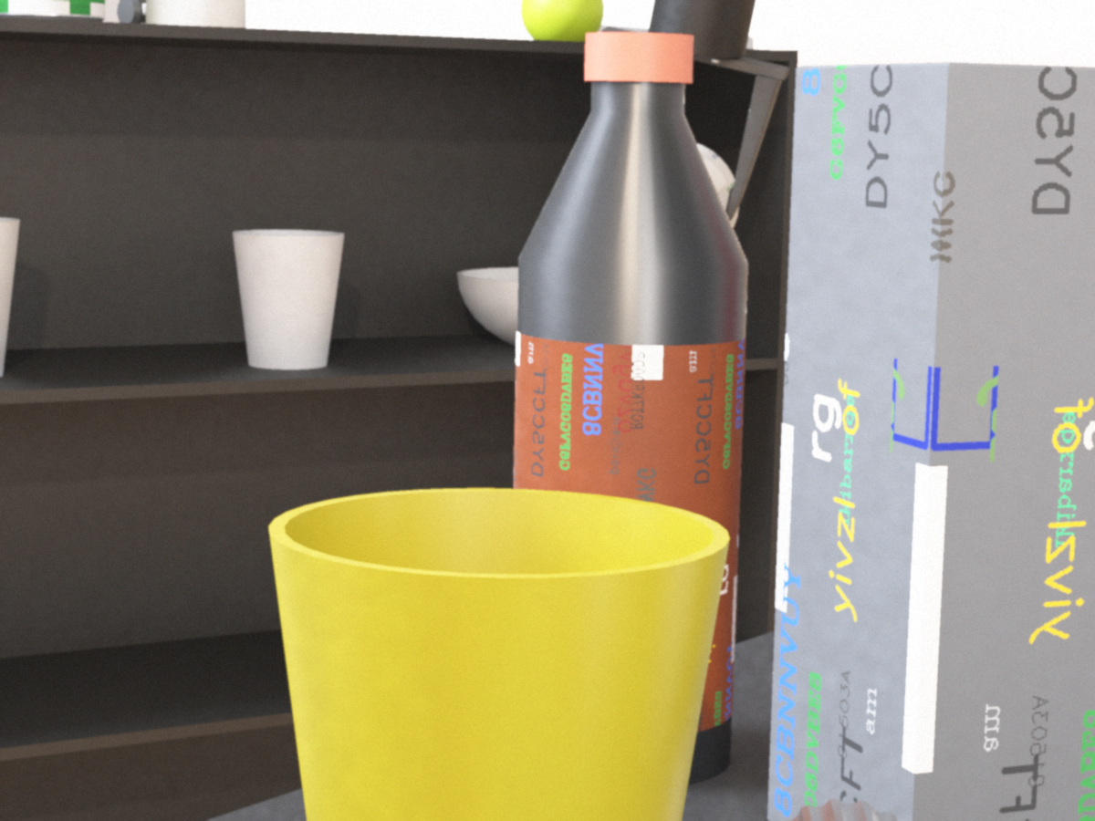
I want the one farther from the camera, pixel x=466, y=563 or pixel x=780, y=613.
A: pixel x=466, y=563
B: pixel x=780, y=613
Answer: B
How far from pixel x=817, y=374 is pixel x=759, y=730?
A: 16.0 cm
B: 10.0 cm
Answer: A
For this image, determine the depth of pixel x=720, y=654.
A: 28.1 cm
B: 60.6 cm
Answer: B
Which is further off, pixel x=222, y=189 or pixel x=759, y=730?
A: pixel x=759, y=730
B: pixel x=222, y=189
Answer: B
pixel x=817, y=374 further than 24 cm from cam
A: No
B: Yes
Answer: B
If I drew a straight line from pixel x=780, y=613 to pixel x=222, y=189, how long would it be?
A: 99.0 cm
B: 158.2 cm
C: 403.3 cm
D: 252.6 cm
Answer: A
